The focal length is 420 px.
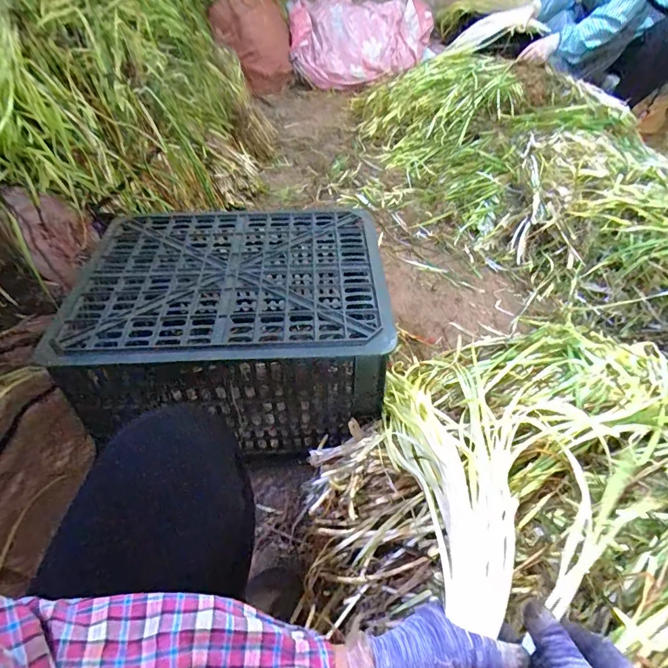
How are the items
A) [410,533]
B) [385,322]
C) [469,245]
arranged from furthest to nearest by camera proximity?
[469,245]
[385,322]
[410,533]

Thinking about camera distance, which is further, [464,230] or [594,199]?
[464,230]

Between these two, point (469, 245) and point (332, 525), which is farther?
point (469, 245)

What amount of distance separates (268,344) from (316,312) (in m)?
0.088

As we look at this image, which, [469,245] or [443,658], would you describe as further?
[469,245]

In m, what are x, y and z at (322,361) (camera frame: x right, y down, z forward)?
(-0.015, 0.038, 0.589)

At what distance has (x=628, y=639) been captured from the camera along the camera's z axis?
15.32 inches

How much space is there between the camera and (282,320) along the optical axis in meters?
0.607

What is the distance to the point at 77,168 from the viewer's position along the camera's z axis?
0.781 meters

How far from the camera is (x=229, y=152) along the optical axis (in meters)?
1.287

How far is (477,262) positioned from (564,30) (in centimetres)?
113.6

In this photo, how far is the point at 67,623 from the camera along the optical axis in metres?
0.278

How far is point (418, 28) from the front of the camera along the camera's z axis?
2253mm

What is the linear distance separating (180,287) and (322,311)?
0.226m

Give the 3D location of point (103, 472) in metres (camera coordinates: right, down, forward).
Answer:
(-0.386, 0.231, 0.709)

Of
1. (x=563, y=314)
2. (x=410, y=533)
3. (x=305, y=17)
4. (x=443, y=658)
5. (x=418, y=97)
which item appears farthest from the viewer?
(x=305, y=17)

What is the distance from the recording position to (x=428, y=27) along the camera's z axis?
7.506 ft

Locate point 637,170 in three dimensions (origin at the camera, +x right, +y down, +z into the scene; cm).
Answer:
(85.4, -45.9, 119.2)

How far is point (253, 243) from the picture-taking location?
74.8 centimetres

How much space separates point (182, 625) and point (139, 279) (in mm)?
507

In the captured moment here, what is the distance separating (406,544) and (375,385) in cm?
22.3

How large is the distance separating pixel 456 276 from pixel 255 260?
0.644 meters

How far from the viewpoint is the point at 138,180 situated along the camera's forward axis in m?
0.880
